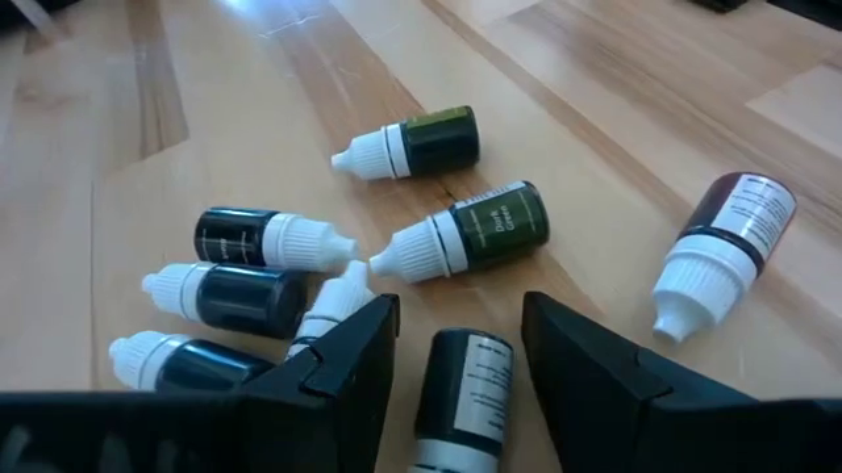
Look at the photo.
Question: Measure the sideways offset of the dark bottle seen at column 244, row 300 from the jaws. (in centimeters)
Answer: Close to 5.4 centimeters left.

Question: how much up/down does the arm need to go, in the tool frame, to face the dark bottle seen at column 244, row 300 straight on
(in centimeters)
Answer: 0.6 centimeters up in the wrist view.

